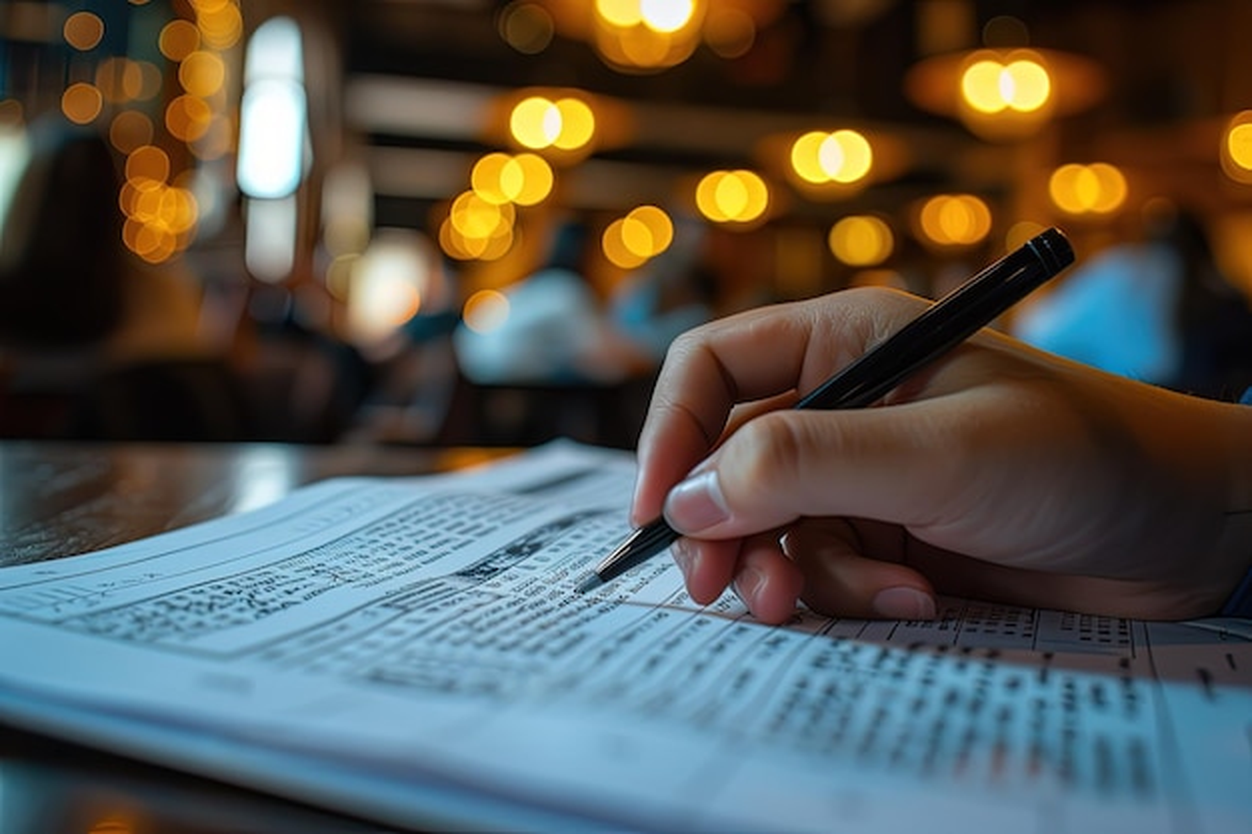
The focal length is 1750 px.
Input: How far away from the viewer does the black pen sit in inches?
Output: 15.1
Input: Given pixel column 113, row 423 and pixel column 953, row 491, return the one farther from the camera.
Output: pixel column 113, row 423
Input: What's the distance to pixel column 993, row 427 from the camera position in inches?
Output: 15.0
